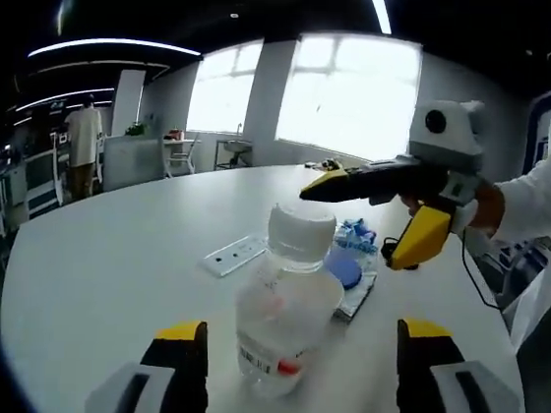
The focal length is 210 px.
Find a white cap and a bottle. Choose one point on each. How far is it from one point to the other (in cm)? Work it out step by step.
White cap: at (301, 226), depth ≈ 8.9 cm
Bottle: at (288, 300), depth ≈ 9.6 cm
Offset in the image plane ≈ 3.6 cm
Depth offset = 9.6 - 8.9 = 0.7 cm
Distance = √(offset in the image plane² + depth offset²) = √(3.6² + 0.7²) = 3.7 cm
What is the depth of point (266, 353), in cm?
10.8
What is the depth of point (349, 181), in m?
0.185
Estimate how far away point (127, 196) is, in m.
0.477
